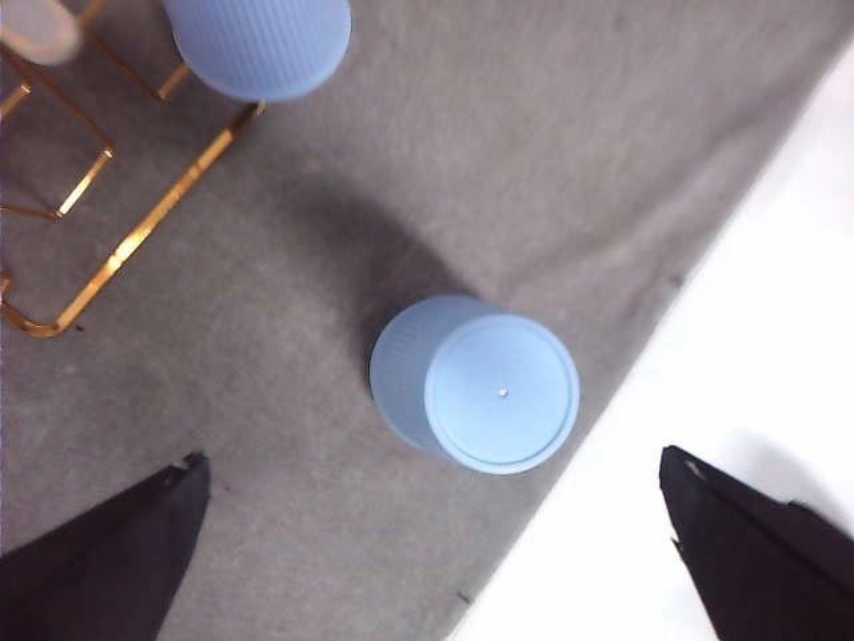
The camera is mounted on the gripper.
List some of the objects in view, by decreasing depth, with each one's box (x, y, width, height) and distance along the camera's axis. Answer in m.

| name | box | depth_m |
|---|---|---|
| gold wire rack | [0, 0, 264, 338] | 0.313 |
| light blue cup | [163, 0, 188, 101] | 0.258 |
| light blue cup | [370, 295, 210, 179] | 0.213 |

